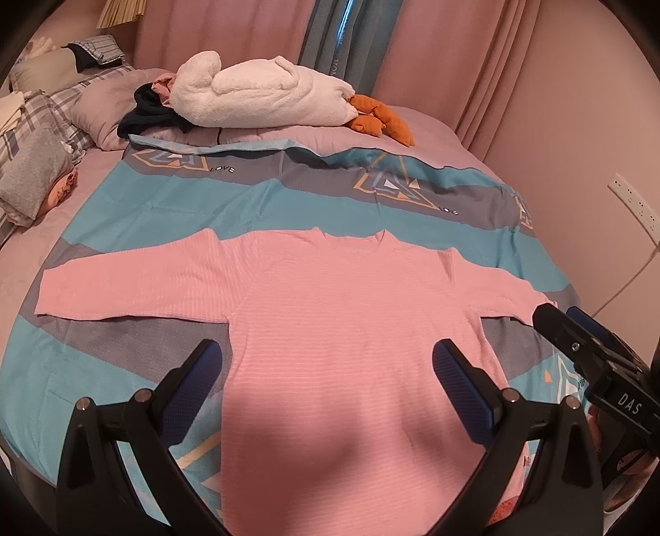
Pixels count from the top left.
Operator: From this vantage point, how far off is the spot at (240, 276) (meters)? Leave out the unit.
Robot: 0.322
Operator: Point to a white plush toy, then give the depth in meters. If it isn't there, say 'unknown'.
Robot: (264, 90), 0.478 m
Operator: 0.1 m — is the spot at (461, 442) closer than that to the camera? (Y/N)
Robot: N
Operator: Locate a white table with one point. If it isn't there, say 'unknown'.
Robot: unknown
